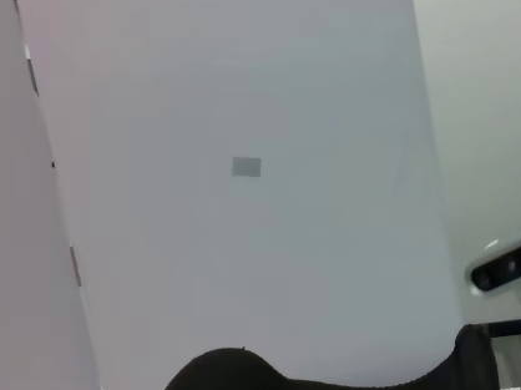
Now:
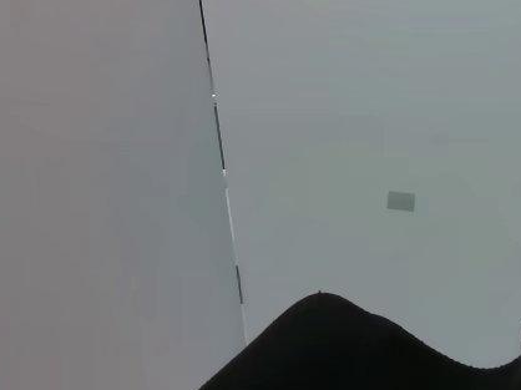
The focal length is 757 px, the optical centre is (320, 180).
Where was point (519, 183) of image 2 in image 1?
[364, 143]
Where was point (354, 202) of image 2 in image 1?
[197, 169]
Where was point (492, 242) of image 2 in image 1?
[341, 203]
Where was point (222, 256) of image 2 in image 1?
[52, 236]
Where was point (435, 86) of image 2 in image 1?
[276, 44]
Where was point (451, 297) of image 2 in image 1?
[302, 261]
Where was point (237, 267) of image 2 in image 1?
[71, 246]
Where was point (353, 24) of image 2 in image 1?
out of view
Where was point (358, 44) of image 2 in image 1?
out of view
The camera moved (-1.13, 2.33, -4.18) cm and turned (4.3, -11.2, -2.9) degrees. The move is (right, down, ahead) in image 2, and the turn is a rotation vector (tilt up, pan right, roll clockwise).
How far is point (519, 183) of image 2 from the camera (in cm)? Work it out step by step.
Match in image 1: (364, 143)
Lens distortion: small
Corrected for the turn = (364, 143) rotated by (-4.3, 11.2, 2.9) degrees = (516, 206)
Shift in y = 206 − 183 = 23 px
Pixels from centre = 206 − 180 = 26 px
Depth = (focal length × move down − pixels from centre × move ahead) ÷ shift = (757 × 2.33 − 26 × (-4.18)) ÷ 23 = (1763.81 − (-108.68)) ÷ 23 = 1872.49 ÷ 23 = 81.4 cm
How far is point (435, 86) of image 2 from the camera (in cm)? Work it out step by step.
Match in image 1: (276, 44)
Lens distortion: small
Corrected for the turn = (276, 44) rotated by (-4.3, 11.2, 2.9) degrees = (430, 103)
Shift in y = 103 − 86 = 17 px
Pixels from centre = 103 − 180 = -77 px
Depth = (focal length × move down − pixels from centre × move ahead) ÷ shift = (757 × 2.33 − (-77) × (-4.18)) ÷ 17 = (1763.81 − 321.86) ÷ 17 = 1441.95 ÷ 17 = 84.8 cm
